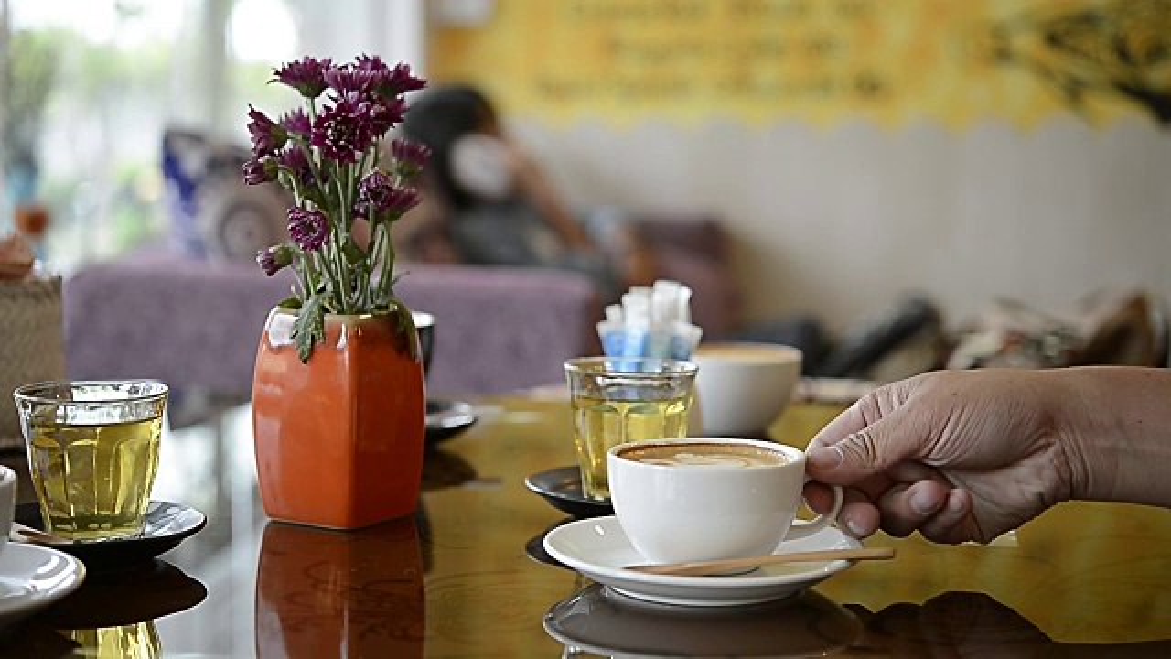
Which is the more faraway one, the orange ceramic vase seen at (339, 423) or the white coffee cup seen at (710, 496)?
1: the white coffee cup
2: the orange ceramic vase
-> 2: the orange ceramic vase
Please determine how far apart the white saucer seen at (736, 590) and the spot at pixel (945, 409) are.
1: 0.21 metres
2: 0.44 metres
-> 1: 0.21 metres
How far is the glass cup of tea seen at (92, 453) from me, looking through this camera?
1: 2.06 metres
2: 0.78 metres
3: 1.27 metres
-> 3: 1.27 metres
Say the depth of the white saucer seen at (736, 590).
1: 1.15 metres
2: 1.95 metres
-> 1: 1.15 metres
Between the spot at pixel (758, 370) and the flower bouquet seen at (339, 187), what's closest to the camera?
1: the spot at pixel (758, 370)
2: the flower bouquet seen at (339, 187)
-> 2: the flower bouquet seen at (339, 187)
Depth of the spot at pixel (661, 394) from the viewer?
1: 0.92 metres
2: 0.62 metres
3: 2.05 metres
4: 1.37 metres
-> 4: 1.37 metres
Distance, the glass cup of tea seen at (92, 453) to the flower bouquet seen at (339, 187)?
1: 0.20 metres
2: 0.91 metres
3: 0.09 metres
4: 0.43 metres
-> 1: 0.20 metres
